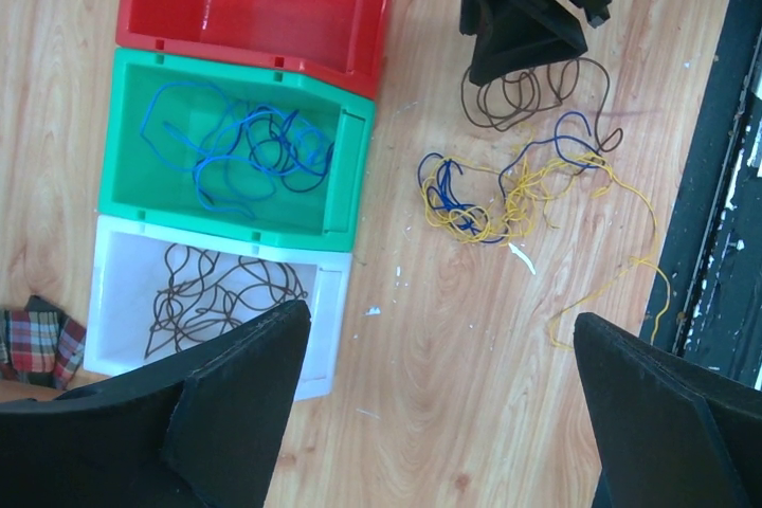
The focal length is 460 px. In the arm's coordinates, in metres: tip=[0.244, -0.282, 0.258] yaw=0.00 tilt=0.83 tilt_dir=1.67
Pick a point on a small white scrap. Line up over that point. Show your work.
Small white scrap: at (516, 251)
Spot straight below the gripper: (475, 268)
Offset right in the image ≈ 0.035 m
Offset up in the image ≈ 0.016 m
Image right, in the arm's axes = (cos(yaw), sin(yaw)) = (cos(0.00), sin(0.00)) = (1.000, 0.000)
Image up, in the arm's axes = (-sin(yaw), cos(yaw)) = (0.000, 1.000)
Move = offset right × image right + offset up × image up = 0.035 × (1.000, 0.000) + 0.016 × (0.000, 1.000) = (0.035, 0.016) m
New position = tip + move = (0.244, -0.282) + (0.035, 0.016) = (0.279, -0.266) m
Length of the move = √(0.035² + 0.016²) = 0.038 m
Lined up before moving (within 0.02 m)? 0.038 ≥ 0.02, so no
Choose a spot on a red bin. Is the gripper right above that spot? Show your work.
Red bin: at (313, 37)
Spot straight below the gripper: (475, 268)
Offset right in the image ≈ -0.140 m
Offset up in the image ≈ 0.195 m
Image right, in the arm's axes = (cos(yaw), sin(yaw)) = (cos(0.00), sin(0.00)) = (1.000, 0.000)
Image up, in the arm's axes = (-sin(yaw), cos(yaw)) = (0.000, 1.000)
Move = offset right × image right + offset up × image up = -0.140 × (1.000, 0.000) + 0.195 × (0.000, 1.000) = (-0.140, 0.195) m
New position = tip + move = (0.244, -0.282) + (-0.140, 0.195) = (0.104, -0.087) m
Length of the move = √((-0.140)² + 0.195²) = 0.240 m
Lined up (within 0.02 m)? 0.240 ≥ 0.02, so no
